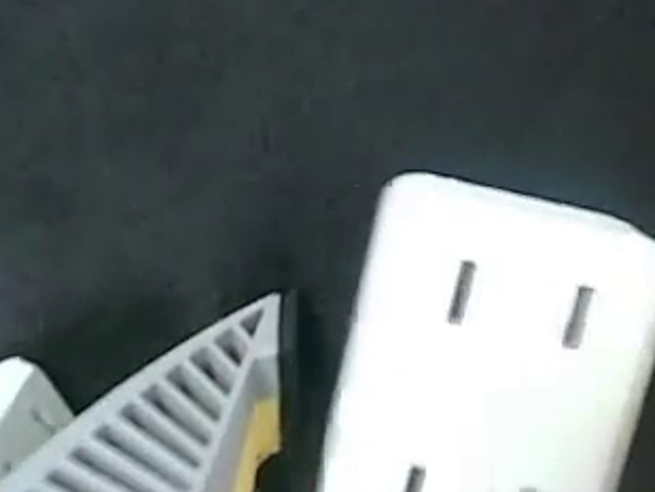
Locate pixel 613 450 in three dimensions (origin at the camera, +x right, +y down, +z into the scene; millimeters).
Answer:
(31, 22, 105)

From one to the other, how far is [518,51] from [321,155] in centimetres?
2.4

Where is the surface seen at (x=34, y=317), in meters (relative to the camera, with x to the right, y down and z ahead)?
(-0.033, 0.008, 0.111)

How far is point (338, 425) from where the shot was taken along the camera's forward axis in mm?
107

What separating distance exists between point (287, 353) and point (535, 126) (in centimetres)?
3.8

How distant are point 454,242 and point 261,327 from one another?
0.079 feet

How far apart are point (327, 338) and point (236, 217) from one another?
1.8 cm

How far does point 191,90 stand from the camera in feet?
0.337

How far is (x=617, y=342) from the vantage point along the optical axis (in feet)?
0.334

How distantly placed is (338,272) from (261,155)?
0.054 feet

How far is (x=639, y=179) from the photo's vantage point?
0.105m

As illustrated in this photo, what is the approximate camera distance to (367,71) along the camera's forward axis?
0.332 feet

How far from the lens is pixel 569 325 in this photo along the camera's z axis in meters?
0.103

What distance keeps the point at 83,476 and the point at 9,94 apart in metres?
0.041

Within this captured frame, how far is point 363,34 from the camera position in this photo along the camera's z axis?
0.100 m

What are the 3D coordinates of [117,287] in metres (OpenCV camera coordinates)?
(-0.024, 0.005, 0.110)

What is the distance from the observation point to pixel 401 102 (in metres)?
0.102

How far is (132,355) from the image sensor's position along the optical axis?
0.373 feet
